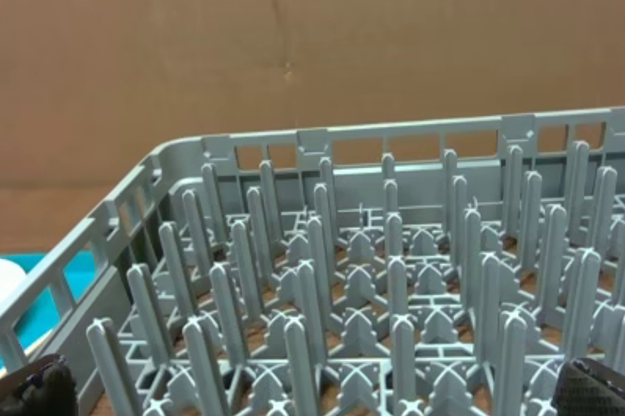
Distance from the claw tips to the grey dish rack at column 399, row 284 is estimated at 26 centimetres.
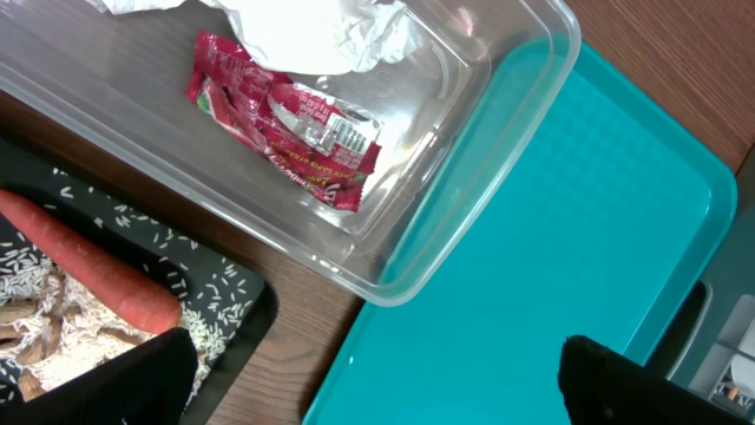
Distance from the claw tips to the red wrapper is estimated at 19 centimetres.
